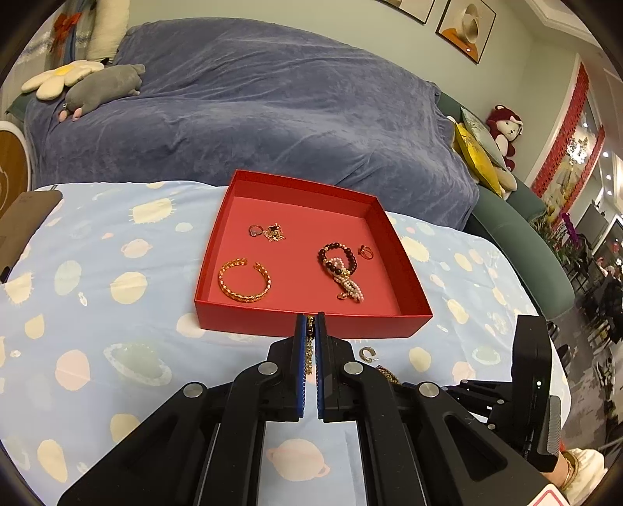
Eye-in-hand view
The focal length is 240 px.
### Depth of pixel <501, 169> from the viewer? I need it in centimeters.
129.3 centimeters from the camera.

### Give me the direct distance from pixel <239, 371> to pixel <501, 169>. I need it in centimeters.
It's about 199.7 centimeters.

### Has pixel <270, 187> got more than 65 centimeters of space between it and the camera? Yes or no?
no

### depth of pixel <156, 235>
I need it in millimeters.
The depth is 265 millimeters.

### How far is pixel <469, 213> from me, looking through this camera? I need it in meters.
It's roughly 1.072 meters from the lens.

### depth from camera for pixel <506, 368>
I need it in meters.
It's roughly 0.276 meters from the lens.

